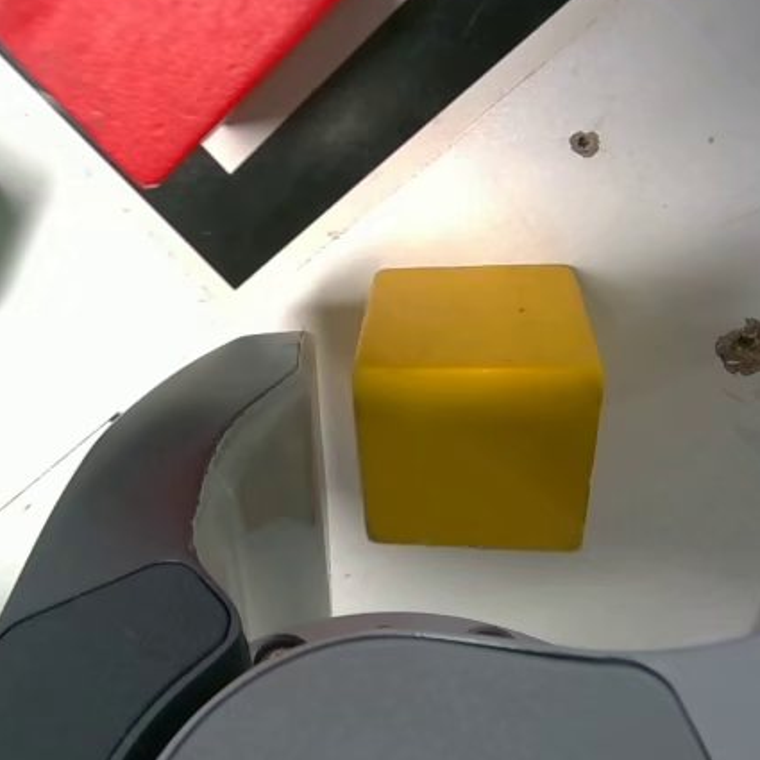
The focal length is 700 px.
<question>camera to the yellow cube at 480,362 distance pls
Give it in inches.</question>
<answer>4.4</answer>
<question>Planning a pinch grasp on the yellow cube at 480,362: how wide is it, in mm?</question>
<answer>39</answer>
